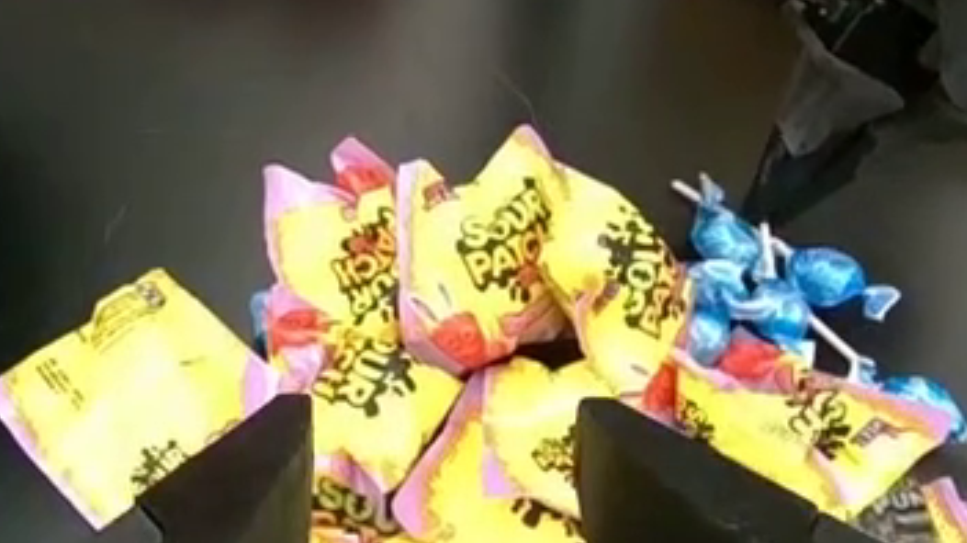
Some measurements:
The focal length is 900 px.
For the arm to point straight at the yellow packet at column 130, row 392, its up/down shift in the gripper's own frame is 7 centimetres down.
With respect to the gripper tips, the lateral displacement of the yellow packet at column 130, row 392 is 8 centimetres to the left.
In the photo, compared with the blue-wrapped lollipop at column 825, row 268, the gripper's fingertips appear lower.
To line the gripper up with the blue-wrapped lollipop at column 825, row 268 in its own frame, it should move 16 centimetres to the right and 5 centimetres down.
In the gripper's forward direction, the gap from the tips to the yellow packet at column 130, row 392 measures 15 centimetres.
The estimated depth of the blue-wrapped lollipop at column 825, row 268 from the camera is 32 centimetres.
